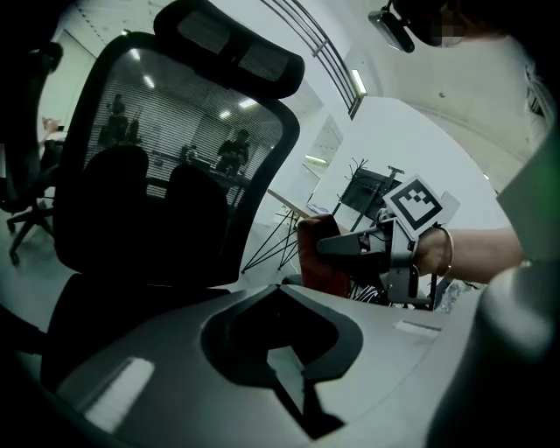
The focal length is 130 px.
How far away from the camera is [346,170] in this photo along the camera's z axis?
223.8 centimetres

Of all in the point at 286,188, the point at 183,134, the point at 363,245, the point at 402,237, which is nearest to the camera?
the point at 402,237

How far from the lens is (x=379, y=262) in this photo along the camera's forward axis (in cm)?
14.9

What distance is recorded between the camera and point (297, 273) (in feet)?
4.723

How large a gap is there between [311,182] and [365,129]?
167.2 centimetres

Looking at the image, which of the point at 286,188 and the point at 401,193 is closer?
the point at 401,193

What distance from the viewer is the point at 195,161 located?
220 millimetres

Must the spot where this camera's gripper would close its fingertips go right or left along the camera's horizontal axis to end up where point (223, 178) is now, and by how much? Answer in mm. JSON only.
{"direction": "left", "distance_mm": 128}

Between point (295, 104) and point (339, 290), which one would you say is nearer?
point (339, 290)

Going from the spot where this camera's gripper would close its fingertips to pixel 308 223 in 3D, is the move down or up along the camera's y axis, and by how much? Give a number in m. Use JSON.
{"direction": "up", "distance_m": 0.050}

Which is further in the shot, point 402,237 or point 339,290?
point 339,290

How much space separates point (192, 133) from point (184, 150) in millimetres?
38

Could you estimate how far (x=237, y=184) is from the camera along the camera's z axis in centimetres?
29.1

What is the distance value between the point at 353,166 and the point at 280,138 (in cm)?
242.5

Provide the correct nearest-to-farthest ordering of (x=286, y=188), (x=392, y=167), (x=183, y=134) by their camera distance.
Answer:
(x=183, y=134) < (x=392, y=167) < (x=286, y=188)

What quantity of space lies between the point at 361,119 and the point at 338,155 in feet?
3.300

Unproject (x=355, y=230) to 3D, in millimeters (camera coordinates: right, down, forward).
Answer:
(1122, 134, 1775)

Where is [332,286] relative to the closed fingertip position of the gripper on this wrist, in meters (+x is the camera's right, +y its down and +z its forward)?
(0.077, 0.052, 0.082)

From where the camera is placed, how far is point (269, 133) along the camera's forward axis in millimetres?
300

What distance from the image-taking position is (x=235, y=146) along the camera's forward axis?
263 mm

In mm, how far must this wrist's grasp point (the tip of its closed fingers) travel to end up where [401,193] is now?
175

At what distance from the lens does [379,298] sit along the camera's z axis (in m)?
1.029

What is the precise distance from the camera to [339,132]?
2.314m

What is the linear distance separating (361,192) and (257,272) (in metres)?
1.751

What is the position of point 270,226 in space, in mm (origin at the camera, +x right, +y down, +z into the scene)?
(-149, 86, 2384)

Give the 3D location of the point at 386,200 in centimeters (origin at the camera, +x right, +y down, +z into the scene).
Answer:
(13.9, -2.7, 14.3)

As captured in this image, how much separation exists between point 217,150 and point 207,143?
0.080 ft
